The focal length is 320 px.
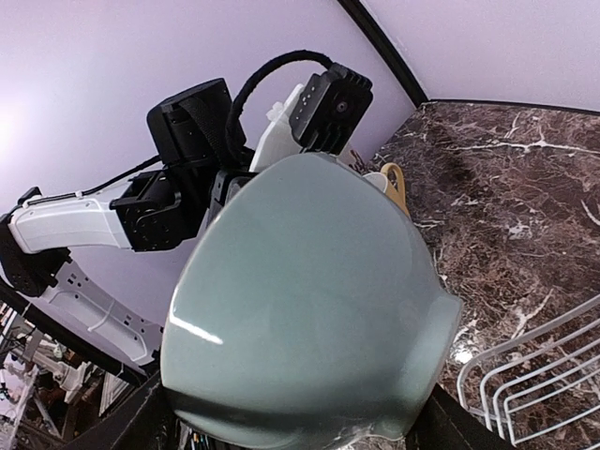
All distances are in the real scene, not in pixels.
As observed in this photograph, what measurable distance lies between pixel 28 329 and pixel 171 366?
0.910 m

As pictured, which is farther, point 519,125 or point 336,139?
point 519,125

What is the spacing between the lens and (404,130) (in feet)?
2.156

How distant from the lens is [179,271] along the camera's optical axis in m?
0.669

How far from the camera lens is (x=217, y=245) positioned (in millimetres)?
75

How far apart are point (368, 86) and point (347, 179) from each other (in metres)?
0.112

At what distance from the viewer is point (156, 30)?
504 millimetres

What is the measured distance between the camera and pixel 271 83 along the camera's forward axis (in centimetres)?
61.3

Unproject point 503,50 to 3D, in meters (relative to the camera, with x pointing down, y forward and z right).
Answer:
(-0.299, 0.408, 0.362)

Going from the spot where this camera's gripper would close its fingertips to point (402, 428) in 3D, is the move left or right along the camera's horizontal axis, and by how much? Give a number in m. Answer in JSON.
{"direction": "right", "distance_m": 0.033}

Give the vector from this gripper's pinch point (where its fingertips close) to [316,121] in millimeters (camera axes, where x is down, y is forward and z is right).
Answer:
(-114, 90, 15)

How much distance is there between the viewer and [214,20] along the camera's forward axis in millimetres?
535

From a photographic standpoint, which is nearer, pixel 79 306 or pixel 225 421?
pixel 225 421

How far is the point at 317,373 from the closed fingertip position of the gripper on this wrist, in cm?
2.3

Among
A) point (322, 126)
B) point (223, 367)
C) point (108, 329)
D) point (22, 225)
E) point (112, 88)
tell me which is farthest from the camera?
point (112, 88)

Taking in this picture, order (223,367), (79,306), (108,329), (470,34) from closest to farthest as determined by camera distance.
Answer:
(223,367) < (79,306) < (108,329) < (470,34)

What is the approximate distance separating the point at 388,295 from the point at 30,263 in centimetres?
42.9

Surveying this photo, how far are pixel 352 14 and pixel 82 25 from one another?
575mm

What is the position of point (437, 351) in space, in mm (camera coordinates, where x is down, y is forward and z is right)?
(36, 80, 42)

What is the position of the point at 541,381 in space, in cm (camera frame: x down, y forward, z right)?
(14.2, 20.9, 23.0)

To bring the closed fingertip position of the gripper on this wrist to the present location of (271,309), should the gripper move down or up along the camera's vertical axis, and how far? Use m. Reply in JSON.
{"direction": "up", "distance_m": 0.032}

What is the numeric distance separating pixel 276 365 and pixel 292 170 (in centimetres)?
5.3

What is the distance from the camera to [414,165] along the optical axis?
558 millimetres

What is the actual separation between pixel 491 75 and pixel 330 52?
13.50 inches

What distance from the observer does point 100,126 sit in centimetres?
52.7

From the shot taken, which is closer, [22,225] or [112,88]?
[22,225]

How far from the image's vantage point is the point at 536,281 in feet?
0.894
